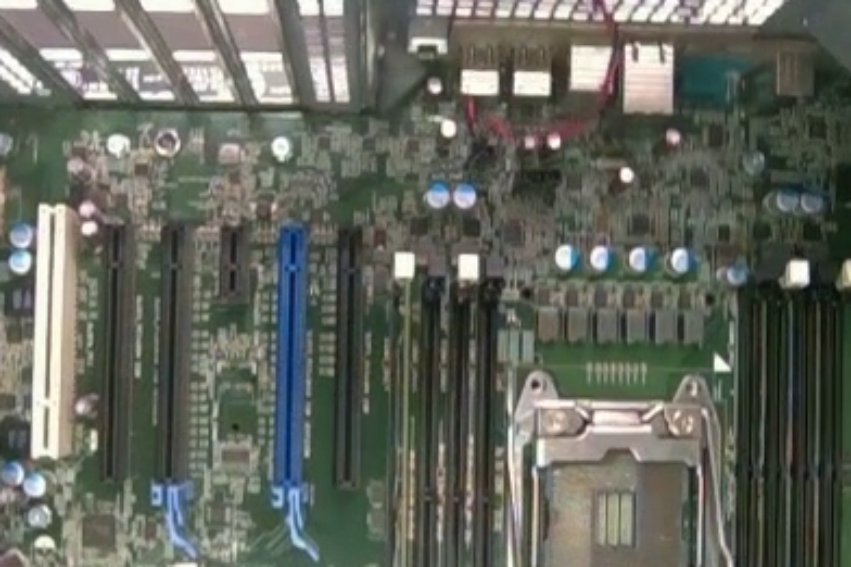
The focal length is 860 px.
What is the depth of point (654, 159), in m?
0.309
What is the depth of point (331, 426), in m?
0.304
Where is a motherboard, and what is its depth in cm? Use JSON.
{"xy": [346, 392], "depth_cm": 30.3}
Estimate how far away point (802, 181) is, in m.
0.311
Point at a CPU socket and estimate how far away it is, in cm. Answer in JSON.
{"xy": [615, 487], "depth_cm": 30.3}
